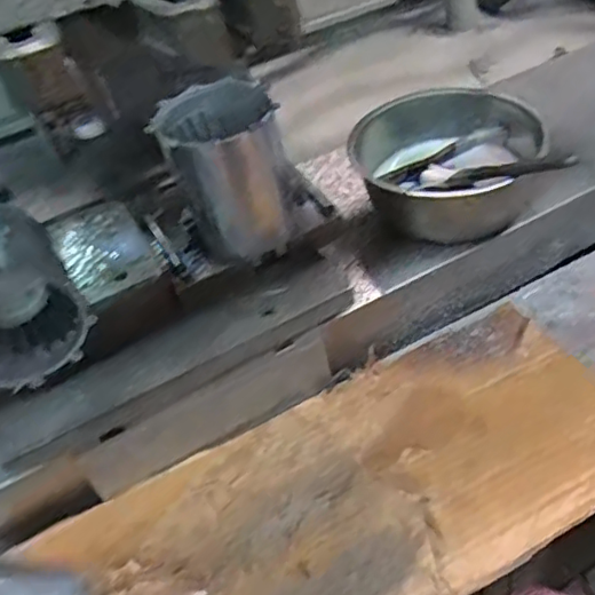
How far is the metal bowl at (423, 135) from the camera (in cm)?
67.3
